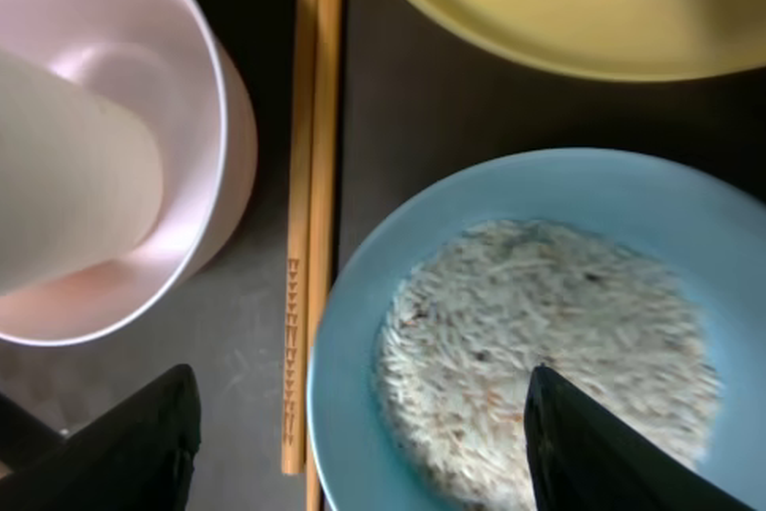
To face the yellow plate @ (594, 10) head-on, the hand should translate 0.070 meters to the right and 0.066 meters up.
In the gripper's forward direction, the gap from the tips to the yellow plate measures 0.091 meters.
